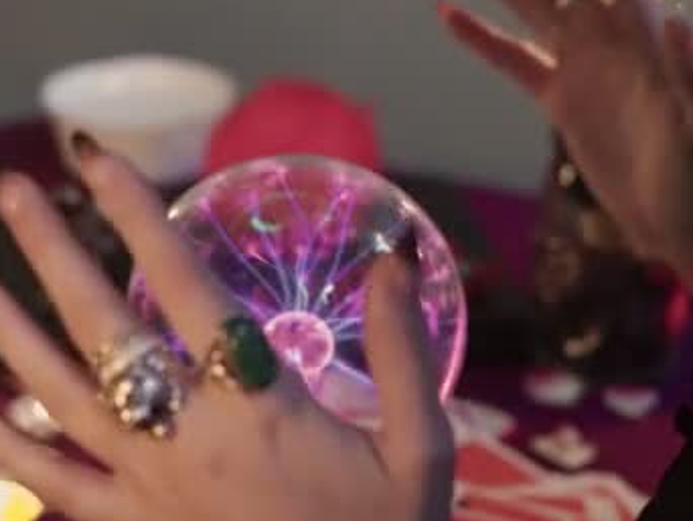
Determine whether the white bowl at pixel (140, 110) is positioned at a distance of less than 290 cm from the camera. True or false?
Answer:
True.
